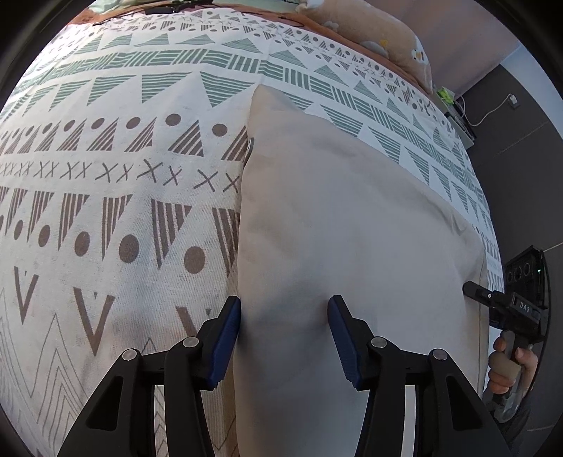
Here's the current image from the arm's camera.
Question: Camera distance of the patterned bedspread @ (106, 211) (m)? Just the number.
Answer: 0.111

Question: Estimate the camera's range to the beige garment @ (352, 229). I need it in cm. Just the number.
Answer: 15.2

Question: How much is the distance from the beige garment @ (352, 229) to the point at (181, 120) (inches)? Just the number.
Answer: 6.7

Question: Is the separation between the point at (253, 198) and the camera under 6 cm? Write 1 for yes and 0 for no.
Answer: 0

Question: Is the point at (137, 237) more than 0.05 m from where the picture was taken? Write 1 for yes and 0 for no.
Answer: 1

